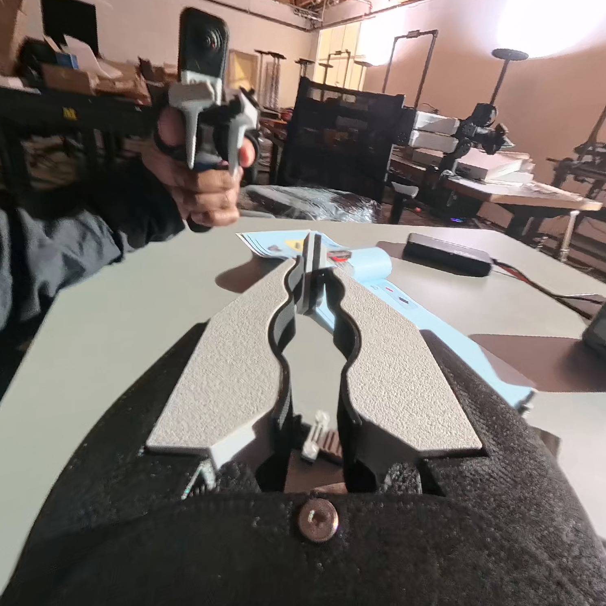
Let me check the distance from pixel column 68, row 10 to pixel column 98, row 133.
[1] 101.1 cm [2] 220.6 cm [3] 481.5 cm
1
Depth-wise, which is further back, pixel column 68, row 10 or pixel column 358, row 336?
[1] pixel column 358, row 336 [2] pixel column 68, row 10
2
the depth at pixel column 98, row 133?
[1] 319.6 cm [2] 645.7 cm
1
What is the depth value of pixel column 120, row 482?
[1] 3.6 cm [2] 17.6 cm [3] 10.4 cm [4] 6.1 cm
4
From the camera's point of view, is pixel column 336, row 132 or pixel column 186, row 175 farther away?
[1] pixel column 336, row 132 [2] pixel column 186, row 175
1
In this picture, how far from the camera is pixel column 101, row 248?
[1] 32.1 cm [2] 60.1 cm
1
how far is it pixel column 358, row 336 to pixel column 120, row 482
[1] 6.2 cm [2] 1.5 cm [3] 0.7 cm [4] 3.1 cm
1
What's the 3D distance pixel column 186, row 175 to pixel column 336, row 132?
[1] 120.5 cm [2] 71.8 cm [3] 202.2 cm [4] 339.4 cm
1
